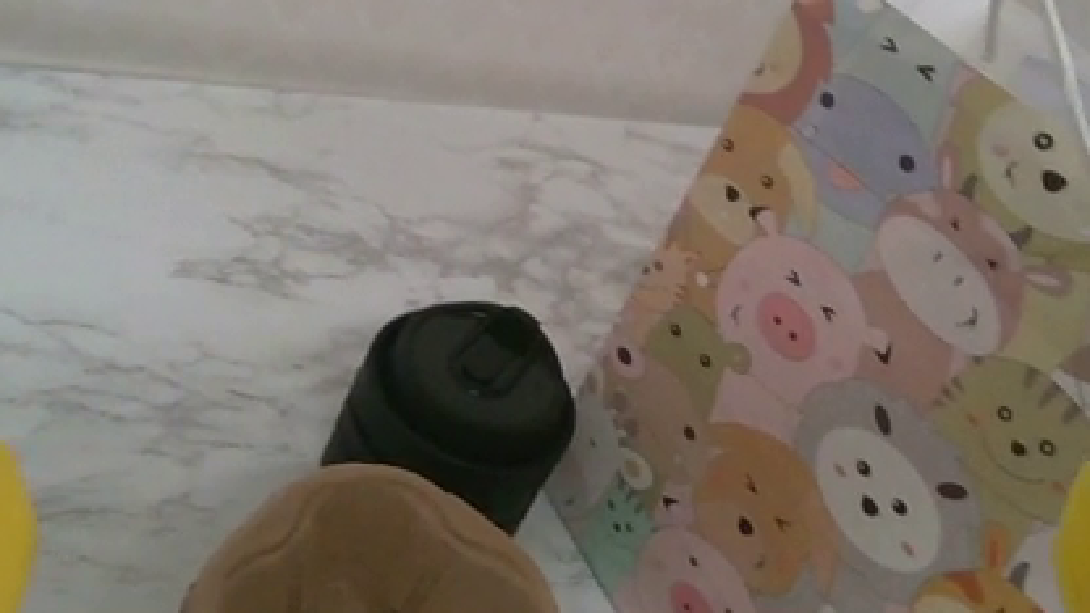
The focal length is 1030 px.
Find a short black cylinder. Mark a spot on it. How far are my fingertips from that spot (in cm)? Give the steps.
Where the fingertips would meet: at (546, 504), depth ≈ 9.5 cm
Short black cylinder: at (454, 407), depth ≈ 38.2 cm
Ahead = object depth − fingertip depth = 38.2 − 9.5 = 28.7 cm
Right of the fingertips ≈ -3.1 cm
Down from the fingertips ≈ 5.3 cm
Total distance = √(ahead² + right² + down²) = √(28.7² + (-3.1)² + 5.3²) = 29.3 cm
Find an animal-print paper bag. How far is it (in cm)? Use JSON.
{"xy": [960, 347], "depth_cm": 31.0}
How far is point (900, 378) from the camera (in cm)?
32.6
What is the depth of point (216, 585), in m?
0.30
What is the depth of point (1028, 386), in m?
0.29
